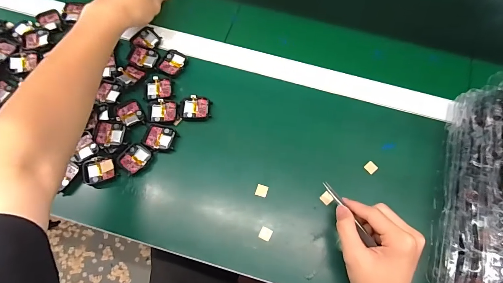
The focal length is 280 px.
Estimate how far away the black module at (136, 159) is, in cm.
40.4
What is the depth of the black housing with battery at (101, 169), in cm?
40.0
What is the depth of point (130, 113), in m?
0.42
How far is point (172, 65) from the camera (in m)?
0.45
